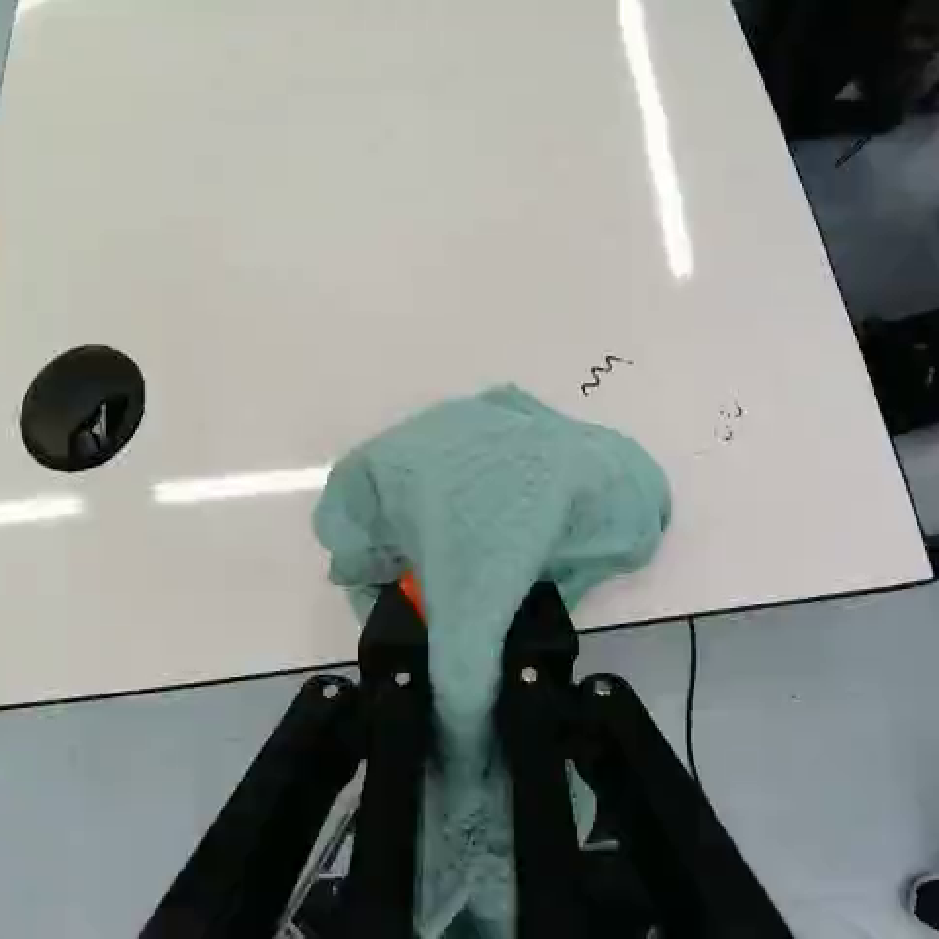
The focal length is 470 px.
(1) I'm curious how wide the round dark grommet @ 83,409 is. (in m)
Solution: 0.077m.
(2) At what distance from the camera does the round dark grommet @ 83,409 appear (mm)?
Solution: 298mm.
